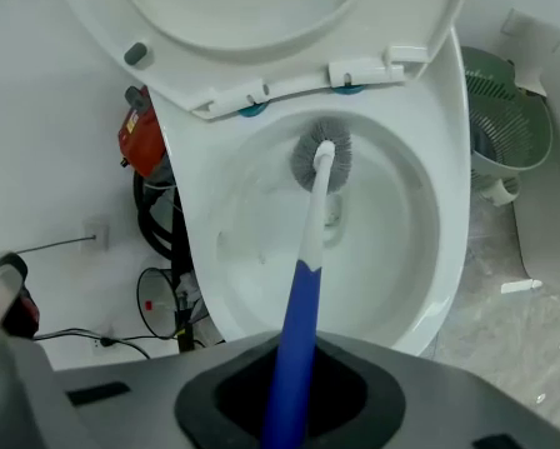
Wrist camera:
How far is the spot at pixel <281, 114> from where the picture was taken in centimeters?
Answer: About 25.4 cm.
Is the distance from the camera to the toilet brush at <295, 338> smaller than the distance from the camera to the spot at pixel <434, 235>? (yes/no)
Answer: Yes.
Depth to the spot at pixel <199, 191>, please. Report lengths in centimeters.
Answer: About 29.1 cm.
